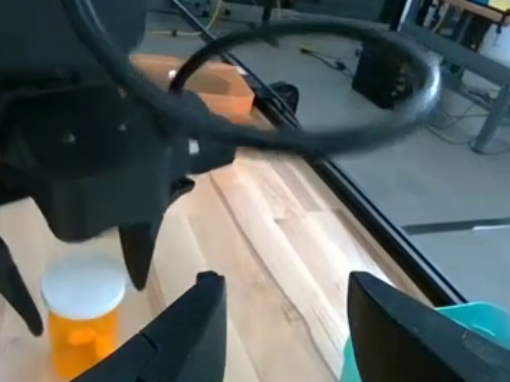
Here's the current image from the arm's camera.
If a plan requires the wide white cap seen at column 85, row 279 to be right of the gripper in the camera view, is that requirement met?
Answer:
No.
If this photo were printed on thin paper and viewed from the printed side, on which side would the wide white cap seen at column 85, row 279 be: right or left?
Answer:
Left.
